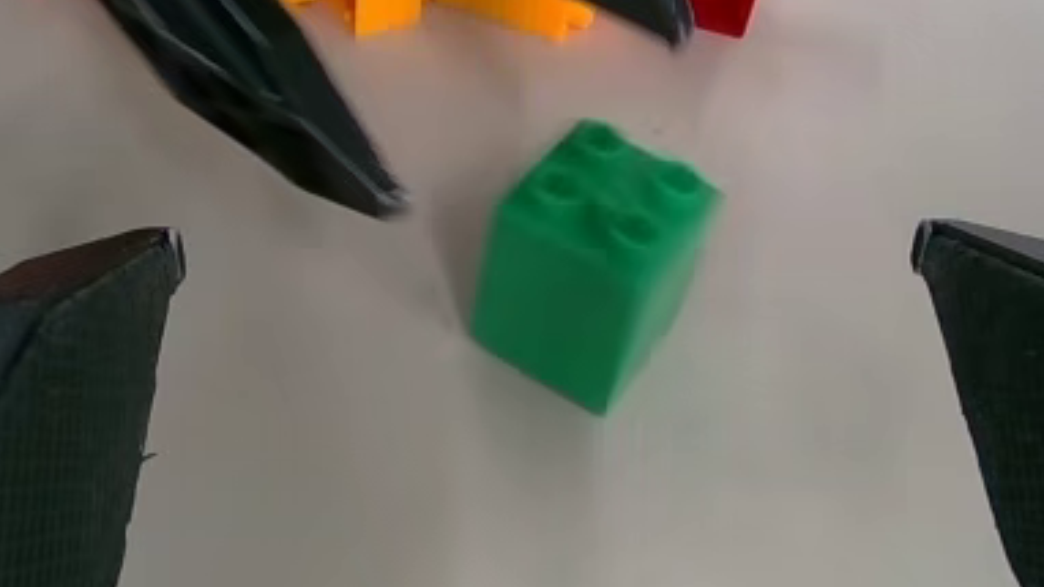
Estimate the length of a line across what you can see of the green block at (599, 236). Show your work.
True span ≈ 4.7 cm
Endpoints: (522, 369), (650, 150)
Apparent span = √((650 − 522)² + (369 − 150)²) = 254 px
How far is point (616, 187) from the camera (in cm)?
19.1
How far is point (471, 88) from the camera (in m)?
0.262
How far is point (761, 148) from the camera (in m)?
0.258
